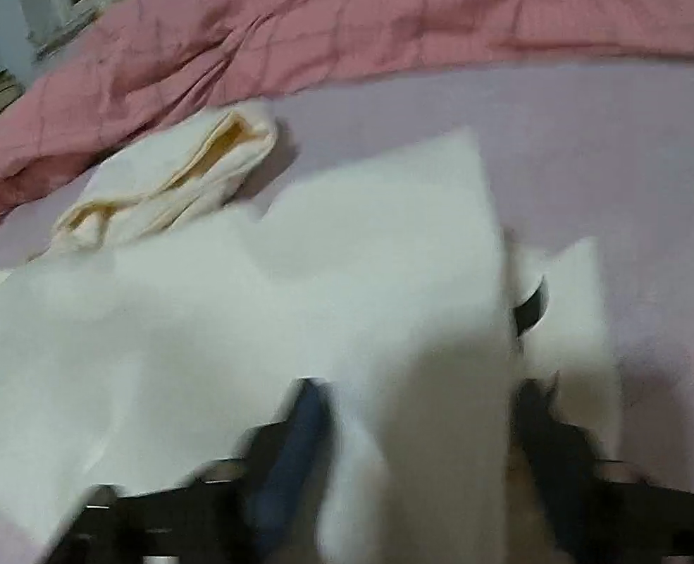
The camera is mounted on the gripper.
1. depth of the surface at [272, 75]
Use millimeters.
approx. 513 millimeters
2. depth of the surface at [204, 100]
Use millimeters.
approx. 556 millimeters
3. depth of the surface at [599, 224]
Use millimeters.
approx. 195 millimeters
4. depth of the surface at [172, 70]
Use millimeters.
approx. 557 millimeters
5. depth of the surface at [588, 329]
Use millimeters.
approx. 131 millimeters
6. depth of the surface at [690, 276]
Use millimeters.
approx. 148 millimeters
